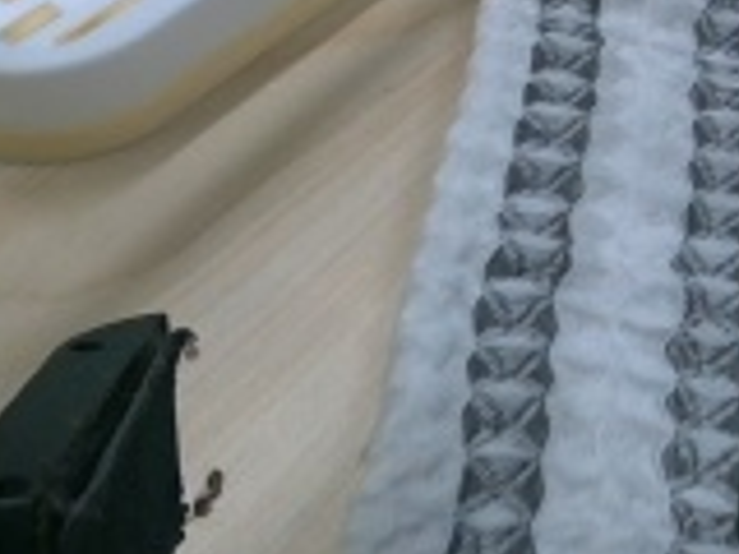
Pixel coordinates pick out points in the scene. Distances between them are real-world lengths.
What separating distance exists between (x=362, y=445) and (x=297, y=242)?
0.134 feet

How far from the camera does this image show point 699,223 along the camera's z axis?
182 mm

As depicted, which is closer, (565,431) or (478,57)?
(565,431)

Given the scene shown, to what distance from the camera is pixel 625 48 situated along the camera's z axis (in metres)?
0.20

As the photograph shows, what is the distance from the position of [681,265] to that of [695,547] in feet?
0.17

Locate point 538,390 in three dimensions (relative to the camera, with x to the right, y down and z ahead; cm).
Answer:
(2.7, 1.8, 16.1)

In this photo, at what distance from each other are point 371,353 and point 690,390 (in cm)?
5.3

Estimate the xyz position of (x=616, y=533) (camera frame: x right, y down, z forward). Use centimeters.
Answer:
(3.7, 3.9, 14.9)

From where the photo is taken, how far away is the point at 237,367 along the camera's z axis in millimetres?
167

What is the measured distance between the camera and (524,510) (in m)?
0.15

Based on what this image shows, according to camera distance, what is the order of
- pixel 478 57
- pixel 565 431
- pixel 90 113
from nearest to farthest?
pixel 565 431 → pixel 90 113 → pixel 478 57

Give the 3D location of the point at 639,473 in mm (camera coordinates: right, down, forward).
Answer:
(42, 31, 154)

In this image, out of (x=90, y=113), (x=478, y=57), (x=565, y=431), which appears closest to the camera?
(x=565, y=431)

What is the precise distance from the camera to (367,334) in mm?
173

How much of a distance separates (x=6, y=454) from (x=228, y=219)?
11.2 centimetres

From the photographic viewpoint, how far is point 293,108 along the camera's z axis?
198 mm

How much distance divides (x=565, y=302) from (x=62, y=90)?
93 millimetres

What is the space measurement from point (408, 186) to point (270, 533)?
2.82 inches

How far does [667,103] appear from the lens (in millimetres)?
198

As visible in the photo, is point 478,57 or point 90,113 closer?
point 90,113

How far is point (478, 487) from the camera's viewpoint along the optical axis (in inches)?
5.97

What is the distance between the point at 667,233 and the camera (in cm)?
18.0
